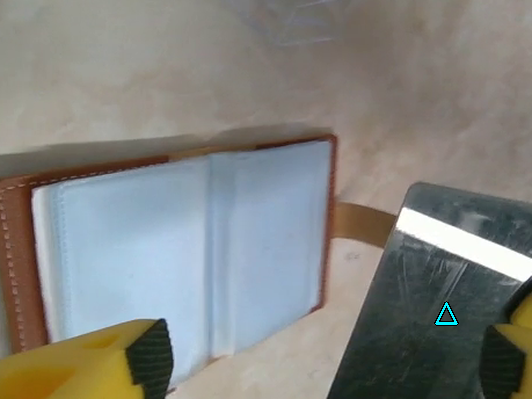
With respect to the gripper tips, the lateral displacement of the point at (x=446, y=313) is 4cm to the right.
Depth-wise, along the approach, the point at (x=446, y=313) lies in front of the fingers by 4cm.
